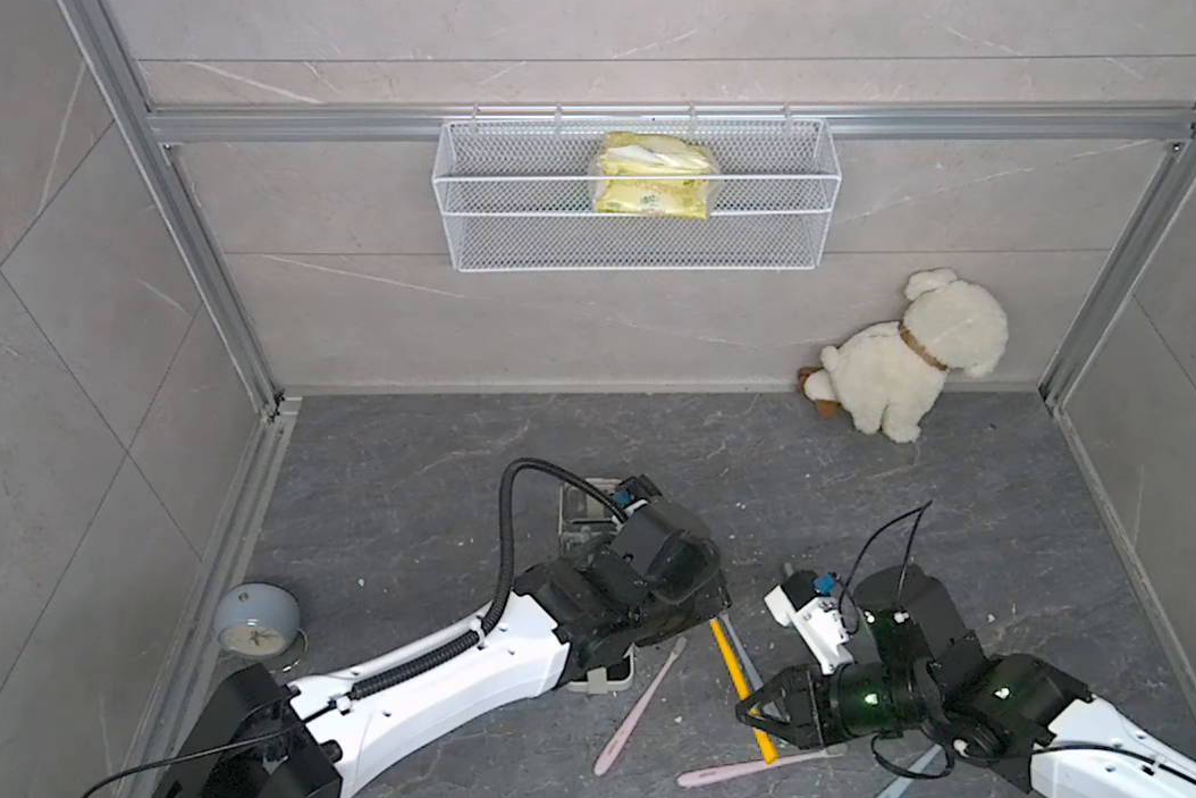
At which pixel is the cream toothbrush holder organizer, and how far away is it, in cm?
(595, 517), 108.0 cm
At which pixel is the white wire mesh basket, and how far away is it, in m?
(774, 200), 0.907 m
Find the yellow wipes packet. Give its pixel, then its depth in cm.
(660, 174), 89.2 cm
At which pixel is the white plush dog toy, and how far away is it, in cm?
(886, 377), 111.5 cm
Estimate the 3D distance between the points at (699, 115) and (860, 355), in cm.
40.5
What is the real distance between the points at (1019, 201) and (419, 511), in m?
0.857
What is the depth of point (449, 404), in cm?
122.1
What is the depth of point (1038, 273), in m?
1.098
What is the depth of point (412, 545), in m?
1.070
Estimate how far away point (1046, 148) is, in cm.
97.6
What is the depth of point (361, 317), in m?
1.166
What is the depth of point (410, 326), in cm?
115.2
